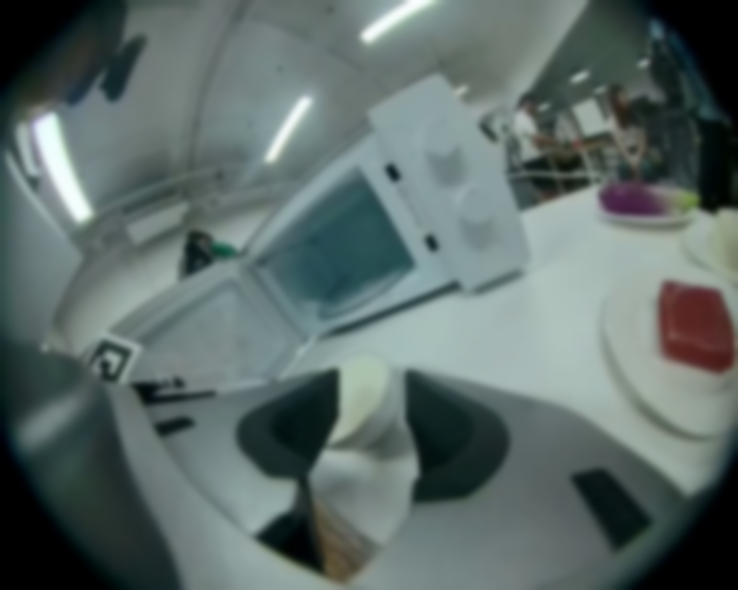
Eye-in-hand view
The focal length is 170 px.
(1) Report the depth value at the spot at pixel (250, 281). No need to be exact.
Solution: The range from the camera to the spot at pixel (250, 281) is 304 millimetres.
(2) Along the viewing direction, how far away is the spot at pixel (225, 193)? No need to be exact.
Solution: The camera's distance to the spot at pixel (225, 193) comes out to 2268 millimetres.
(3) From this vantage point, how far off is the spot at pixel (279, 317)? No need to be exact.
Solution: Relative to the camera, the spot at pixel (279, 317) sits at a depth of 332 millimetres.
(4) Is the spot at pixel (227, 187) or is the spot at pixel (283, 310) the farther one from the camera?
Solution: In terms of distance to the camera, between the spot at pixel (227, 187) and the spot at pixel (283, 310) the larger belongs to the spot at pixel (227, 187).
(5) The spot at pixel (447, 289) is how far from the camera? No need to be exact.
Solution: The range from the camera to the spot at pixel (447, 289) is 261 millimetres.
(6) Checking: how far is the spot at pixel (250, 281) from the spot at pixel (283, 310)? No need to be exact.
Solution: The actual distance between the spot at pixel (250, 281) and the spot at pixel (283, 310) is close to 88 millimetres.
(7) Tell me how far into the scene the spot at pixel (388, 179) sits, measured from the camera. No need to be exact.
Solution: The camera sees the spot at pixel (388, 179) at a depth of 197 millimetres.
